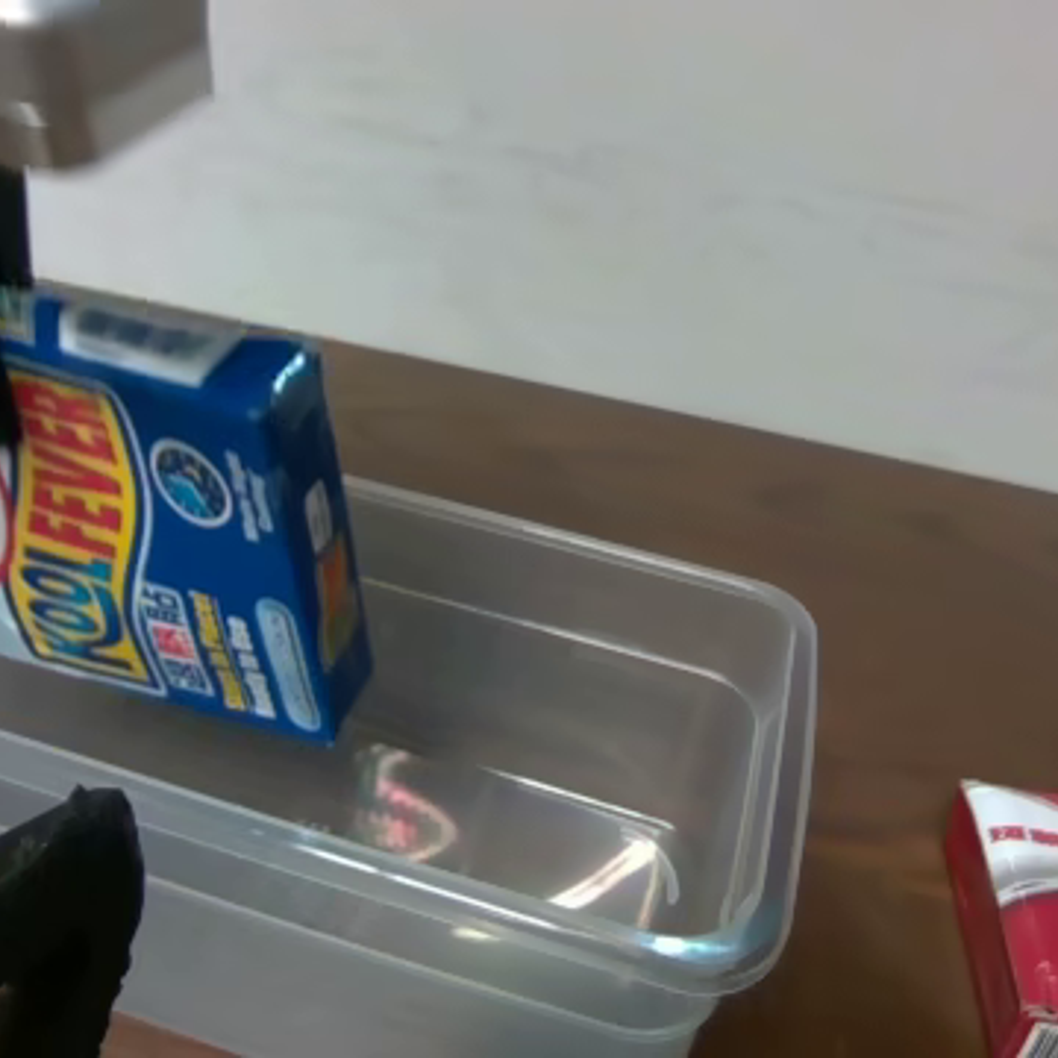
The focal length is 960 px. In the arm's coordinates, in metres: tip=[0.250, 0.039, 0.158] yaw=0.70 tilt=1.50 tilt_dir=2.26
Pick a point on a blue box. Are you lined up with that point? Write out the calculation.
Blue box: pixel (124, 553)
Spot straight below the gripper: below the picture
Offset right in the picture ≈ -0.109 m
Offset up in the picture ≈ 0.123 m
Picture right, in the arm's axes = (cos(yaw), sin(yaw)) = (cos(0.70), sin(0.70)) = (0.765, 0.644)
Picture up, in the arm's axes = (-sin(yaw), cos(yaw)) = (-0.644, 0.765)
Move = offset right × picture right + offset up × picture up = -0.109 × (0.765, 0.644) + 0.123 × (-0.644, 0.765) = (-0.163, 0.024) m
New position = tip + move = (0.250, 0.039) + (-0.163, 0.024) = (0.087, 0.063) m
Length of the move = √((-0.163)² + 0.024²) = 0.165 m
Lined up (within 0.02 m)? 0.165 ≥ 0.02, so no
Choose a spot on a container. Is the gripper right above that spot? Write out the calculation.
Container: pixel (542, 715)
Spot straight below the gripper: below the picture
Offset right in the picture ≈ -0.010 m
Offset up in the picture ≈ 0.202 m
Picture right, in the arm's axes = (cos(yaw), sin(yaw)) = (cos(0.70), sin(0.70)) = (0.765, 0.644)
Picture up, in the arm's axes = (-sin(yaw), cos(yaw)) = (-0.644, 0.765)
Move = offset right × picture right + offset up × picture up = -0.010 × (0.765, 0.644) + 0.202 × (-0.644, 0.765) = (-0.138, 0.148) m
New position = tip + move = (0.250, 0.039) + (-0.138, 0.148) = (0.112, 0.187) m
Length of the move = √((-0.138)² + 0.148²) = 0.202 m
Lined up (within 0.02 m)? 0.202 ≥ 0.02, so no
